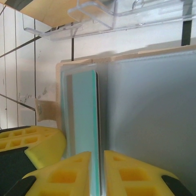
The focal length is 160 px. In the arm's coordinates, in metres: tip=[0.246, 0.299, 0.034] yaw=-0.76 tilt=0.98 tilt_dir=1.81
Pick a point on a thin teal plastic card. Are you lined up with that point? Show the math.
Thin teal plastic card: at (84, 123)
Spot straight below the gripper: (121, 152)
Error right in the image ≈ -0.029 m
Error up in the image ≈ 0.016 m
Image right, in the arm's axes = (cos(yaw), sin(yaw)) = (cos(-0.76), sin(-0.76)) = (0.725, -0.689)
Image up, in the arm's axes = (-sin(yaw), cos(yaw)) = (0.689, 0.725)
Move = error right * image right + error up * image up = -0.029 * (0.725, -0.689) + 0.016 * (0.689, 0.725) = (-0.010, 0.032) m
New position = tip + move = (0.246, 0.299) + (-0.010, 0.032) = (0.236, 0.331) m
Length of the move = sqrt((-0.010)^2 + 0.032^2) = 0.034 m
Lined up (within 0.02 m)? 0.034 >= 0.02, so no
